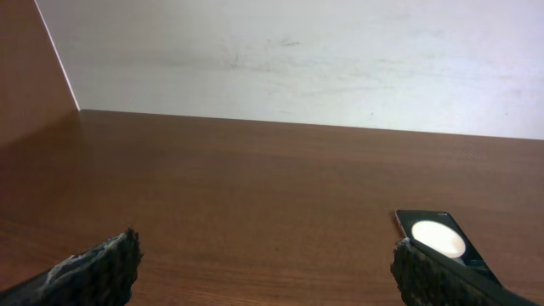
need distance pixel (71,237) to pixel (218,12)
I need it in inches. 18
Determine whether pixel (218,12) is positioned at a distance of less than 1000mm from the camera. Yes
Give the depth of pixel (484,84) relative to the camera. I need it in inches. 21
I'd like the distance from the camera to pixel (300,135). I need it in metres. 0.57
